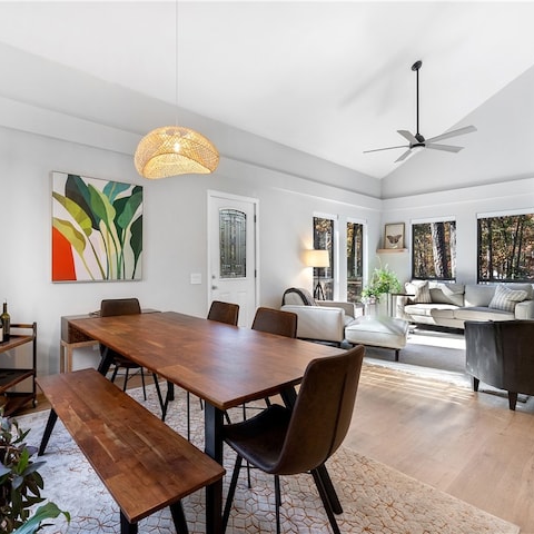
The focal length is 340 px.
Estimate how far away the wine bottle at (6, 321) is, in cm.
268.0
